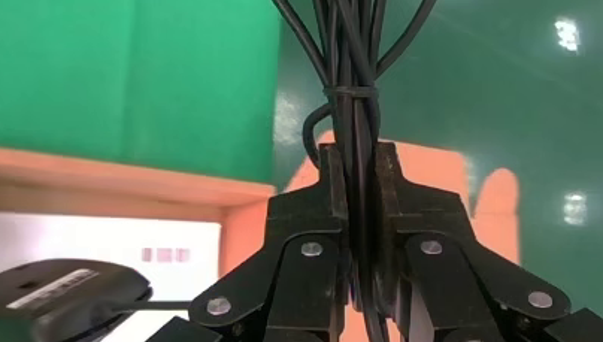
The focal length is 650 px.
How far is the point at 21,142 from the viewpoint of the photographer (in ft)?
1.153

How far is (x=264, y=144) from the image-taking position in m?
0.460

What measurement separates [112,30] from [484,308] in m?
0.346

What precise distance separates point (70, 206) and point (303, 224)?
264mm

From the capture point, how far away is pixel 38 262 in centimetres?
33.8

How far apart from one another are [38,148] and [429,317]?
1.009 ft

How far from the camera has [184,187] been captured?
36.0 centimetres

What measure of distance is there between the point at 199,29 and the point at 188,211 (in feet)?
0.409

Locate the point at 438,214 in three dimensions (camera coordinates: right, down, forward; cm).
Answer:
(2.7, 0.9, 13.0)

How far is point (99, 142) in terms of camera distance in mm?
379

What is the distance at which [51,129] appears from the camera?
363 millimetres

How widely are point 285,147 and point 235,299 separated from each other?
14.47 inches

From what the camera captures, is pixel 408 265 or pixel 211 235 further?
pixel 211 235

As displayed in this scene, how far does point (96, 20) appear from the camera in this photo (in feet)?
1.279

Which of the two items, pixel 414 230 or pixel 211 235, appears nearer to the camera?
pixel 414 230

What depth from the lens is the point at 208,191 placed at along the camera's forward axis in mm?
372

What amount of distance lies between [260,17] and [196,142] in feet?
0.374

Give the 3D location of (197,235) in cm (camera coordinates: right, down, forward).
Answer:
(-6.4, 4.0, 40.5)

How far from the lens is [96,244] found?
1.199 ft

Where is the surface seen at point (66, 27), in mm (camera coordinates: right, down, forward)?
(-136, -83, 377)

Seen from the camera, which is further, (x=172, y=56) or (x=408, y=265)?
(x=172, y=56)
